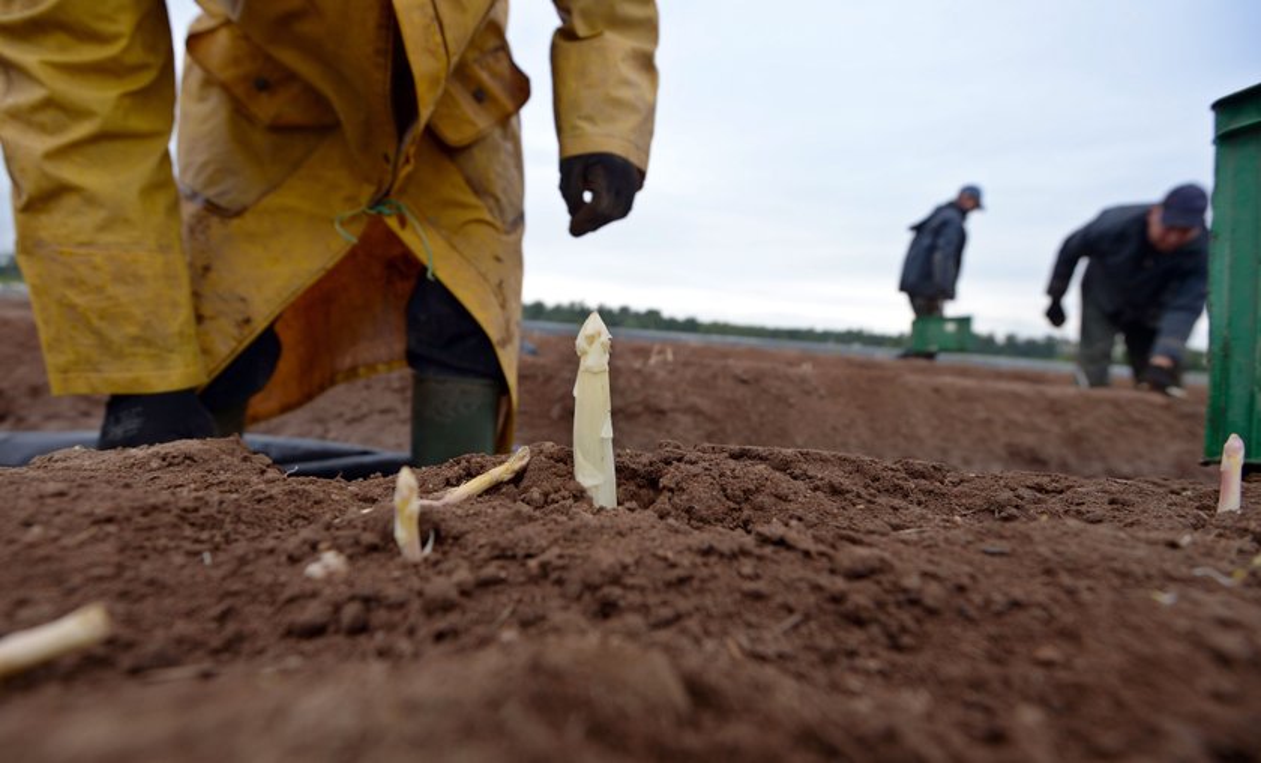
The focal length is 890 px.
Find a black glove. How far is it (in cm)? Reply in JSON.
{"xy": [153, 419], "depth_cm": 139.6}
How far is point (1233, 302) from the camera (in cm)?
138.8
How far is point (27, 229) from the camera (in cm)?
130.4
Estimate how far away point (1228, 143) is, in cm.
140.2
